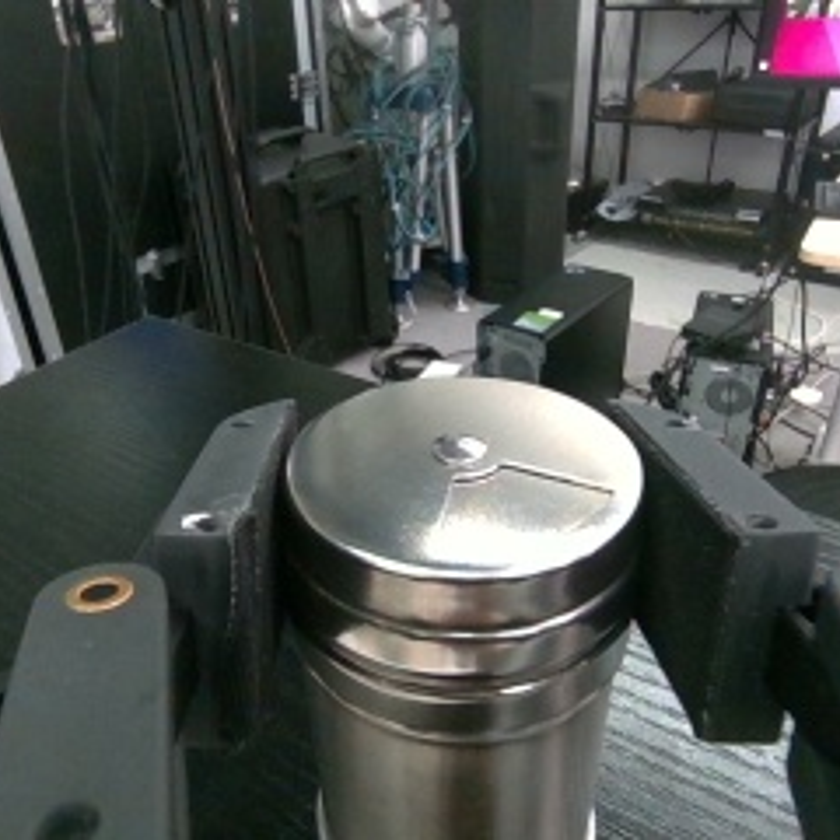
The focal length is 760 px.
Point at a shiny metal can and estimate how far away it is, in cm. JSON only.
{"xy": [463, 579], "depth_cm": 6.7}
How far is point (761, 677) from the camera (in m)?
0.073
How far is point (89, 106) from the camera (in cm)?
179.6
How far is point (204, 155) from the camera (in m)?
1.234
